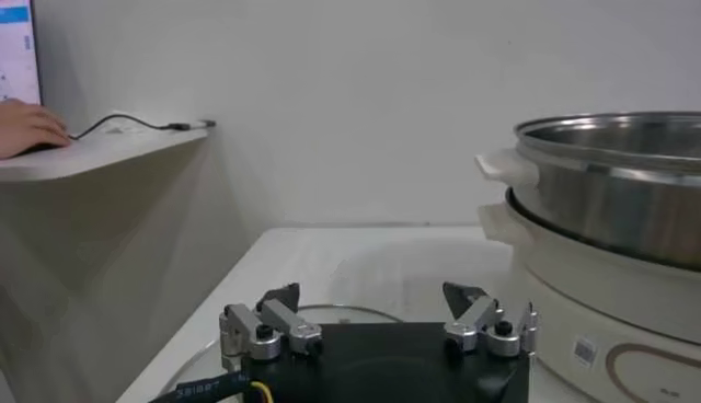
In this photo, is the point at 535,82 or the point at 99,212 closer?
the point at 535,82

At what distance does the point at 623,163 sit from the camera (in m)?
0.238

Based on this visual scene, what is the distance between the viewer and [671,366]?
24.7cm

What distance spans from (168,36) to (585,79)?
74.6 centimetres

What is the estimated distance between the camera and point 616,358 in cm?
27.0

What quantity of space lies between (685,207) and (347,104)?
52.4cm

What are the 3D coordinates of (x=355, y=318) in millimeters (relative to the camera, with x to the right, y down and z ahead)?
(2, 138, 438)

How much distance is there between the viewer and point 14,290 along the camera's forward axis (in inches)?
35.50

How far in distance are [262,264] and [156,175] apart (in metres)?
0.350

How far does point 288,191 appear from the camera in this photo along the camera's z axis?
0.727 m

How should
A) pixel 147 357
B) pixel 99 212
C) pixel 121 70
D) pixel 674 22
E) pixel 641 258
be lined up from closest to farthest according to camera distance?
pixel 641 258
pixel 674 22
pixel 121 70
pixel 99 212
pixel 147 357

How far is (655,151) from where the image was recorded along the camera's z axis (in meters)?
0.428

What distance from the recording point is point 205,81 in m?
0.682

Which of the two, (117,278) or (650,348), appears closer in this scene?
(650,348)

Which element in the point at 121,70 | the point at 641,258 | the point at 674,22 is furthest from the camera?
the point at 121,70

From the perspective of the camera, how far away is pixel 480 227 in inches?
26.93

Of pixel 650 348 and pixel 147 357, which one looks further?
pixel 147 357

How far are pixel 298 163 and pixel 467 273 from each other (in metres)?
0.374

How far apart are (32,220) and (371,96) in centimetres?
83.6

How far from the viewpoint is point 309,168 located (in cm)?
70.7

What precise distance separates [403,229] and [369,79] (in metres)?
0.284

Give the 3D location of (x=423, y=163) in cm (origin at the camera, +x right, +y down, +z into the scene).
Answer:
(13.0, -7.7, 67.5)

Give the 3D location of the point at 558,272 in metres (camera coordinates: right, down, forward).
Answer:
(0.173, 0.057, 0.303)
